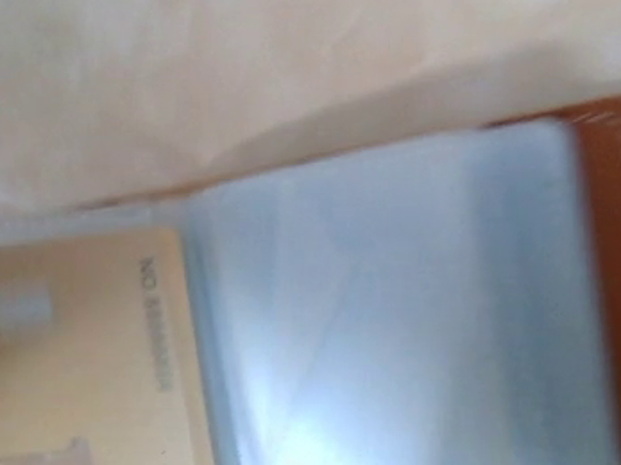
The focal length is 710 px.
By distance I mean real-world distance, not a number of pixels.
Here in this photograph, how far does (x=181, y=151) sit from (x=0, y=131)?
5.2cm

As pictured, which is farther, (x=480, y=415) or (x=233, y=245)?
(x=233, y=245)

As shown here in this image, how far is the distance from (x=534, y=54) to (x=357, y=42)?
30mm

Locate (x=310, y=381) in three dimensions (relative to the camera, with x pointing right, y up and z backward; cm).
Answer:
(0.0, -2.6, -12.3)

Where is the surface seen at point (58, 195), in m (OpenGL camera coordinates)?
(-0.056, 0.008, -0.161)

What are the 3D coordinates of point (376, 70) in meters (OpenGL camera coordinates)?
(0.011, 0.027, -0.121)

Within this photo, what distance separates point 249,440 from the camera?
5.18 inches

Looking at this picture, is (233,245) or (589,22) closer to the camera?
(589,22)

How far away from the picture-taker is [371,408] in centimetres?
11.6

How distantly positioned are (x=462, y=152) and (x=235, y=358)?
0.057m

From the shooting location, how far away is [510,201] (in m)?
0.102

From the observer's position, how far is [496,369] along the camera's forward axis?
4.10 inches

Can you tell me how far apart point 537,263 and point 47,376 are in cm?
7.8

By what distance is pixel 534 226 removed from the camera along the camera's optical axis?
0.100 m

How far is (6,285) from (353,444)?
0.061m

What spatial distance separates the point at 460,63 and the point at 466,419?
0.057 meters

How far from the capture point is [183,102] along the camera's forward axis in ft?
0.463

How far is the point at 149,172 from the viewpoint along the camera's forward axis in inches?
5.79

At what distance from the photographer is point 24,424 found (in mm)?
112

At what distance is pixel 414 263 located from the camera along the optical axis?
111mm
